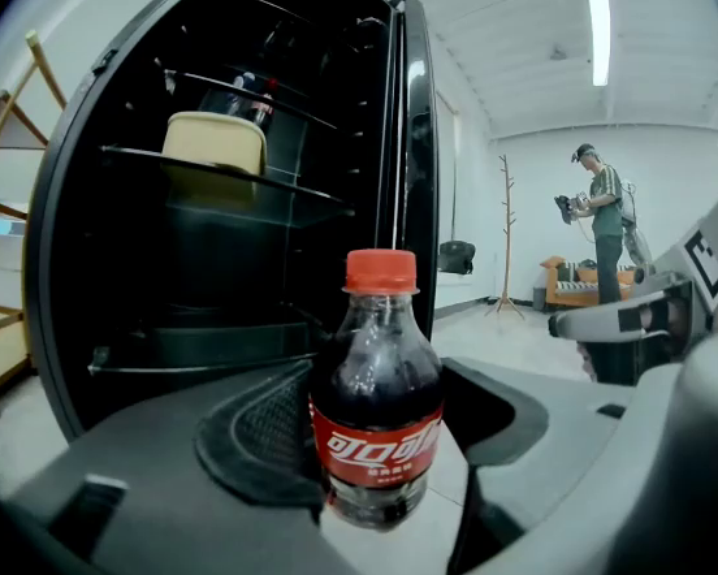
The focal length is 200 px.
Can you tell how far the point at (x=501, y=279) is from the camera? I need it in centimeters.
258.1 centimeters.
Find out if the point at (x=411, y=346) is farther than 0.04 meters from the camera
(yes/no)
Yes.
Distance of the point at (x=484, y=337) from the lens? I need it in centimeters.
115.6 centimeters.
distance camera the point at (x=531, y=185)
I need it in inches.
81.9 inches.
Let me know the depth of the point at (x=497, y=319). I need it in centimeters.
159.3 centimeters.
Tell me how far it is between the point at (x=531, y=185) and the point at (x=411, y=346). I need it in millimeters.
3588 millimeters.
